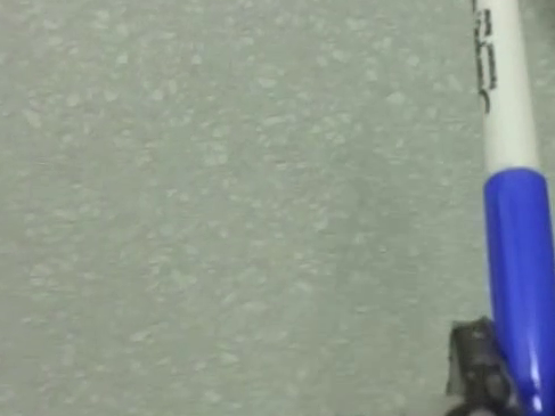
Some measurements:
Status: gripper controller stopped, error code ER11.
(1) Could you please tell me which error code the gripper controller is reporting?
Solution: The gripper controller is reporting error code ER11.
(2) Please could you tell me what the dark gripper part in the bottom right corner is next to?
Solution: The blue end of the marker
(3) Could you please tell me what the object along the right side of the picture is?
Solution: It is a white marker with a blue cap.
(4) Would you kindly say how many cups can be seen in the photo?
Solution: No cups
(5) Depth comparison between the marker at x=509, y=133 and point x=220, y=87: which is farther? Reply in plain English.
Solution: Of the marker at x=509, y=133 and point x=220, y=87, the more remote from the camera is point x=220, y=87.
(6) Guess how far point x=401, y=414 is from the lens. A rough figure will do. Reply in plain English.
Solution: The range from the camera to point x=401, y=414 is 16 in.
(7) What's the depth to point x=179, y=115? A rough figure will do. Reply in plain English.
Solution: Point x=179, y=115 is at a depth of 15 in.
